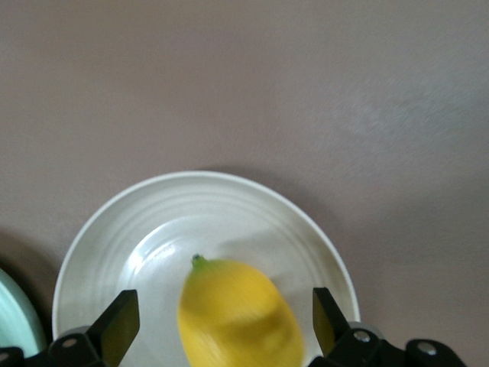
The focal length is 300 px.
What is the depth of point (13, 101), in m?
0.226
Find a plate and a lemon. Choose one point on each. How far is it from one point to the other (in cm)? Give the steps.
Plate: pixel (228, 206), depth ≈ 19.1 cm
Lemon: pixel (236, 317), depth ≈ 15.7 cm
Difference in the image plane ≈ 5.7 cm
Depth difference = 19.1 - 15.7 = 3.4 cm
Distance = √(difference in the image plane² + depth difference²) = √(5.7² + 3.4²) = 6.6 cm
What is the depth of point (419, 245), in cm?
18.9
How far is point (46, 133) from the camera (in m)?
0.222
